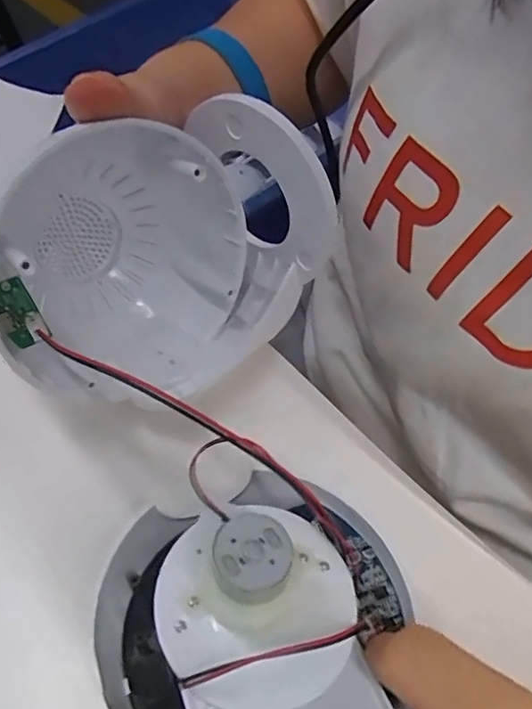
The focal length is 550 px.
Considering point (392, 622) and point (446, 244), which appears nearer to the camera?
point (392, 622)

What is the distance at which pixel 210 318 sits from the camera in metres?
0.251

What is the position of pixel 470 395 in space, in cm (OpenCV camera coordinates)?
(8.6, 1.7, 24.0)

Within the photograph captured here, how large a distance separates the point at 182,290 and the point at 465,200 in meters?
0.126

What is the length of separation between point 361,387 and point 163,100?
205mm

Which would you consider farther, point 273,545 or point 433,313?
point 433,313

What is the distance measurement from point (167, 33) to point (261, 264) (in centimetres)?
67.5

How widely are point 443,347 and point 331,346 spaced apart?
0.396 ft

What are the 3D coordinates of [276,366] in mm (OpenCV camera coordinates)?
(4, 5, 260)

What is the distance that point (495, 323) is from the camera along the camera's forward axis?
21.5 cm

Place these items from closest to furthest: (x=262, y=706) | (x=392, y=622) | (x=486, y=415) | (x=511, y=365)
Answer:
(x=262, y=706) → (x=392, y=622) → (x=511, y=365) → (x=486, y=415)

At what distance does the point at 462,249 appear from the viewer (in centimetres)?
21.5

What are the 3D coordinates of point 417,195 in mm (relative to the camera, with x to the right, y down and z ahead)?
(59, -63, 219)

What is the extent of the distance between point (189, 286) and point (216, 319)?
21 mm

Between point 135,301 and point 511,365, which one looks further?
point 135,301

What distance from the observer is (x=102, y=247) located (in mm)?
246

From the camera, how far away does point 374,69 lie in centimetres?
22.8

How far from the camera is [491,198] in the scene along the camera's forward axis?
203mm

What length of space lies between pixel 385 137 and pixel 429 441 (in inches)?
5.54

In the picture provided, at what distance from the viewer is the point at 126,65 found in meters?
0.760

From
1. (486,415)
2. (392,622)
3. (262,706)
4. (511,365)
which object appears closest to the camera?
(262,706)

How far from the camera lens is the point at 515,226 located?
7.97 inches

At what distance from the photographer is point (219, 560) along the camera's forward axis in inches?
6.32
